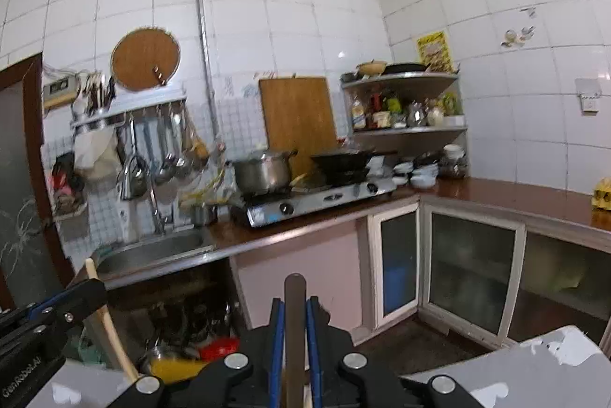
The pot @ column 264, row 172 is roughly 234 mm across.
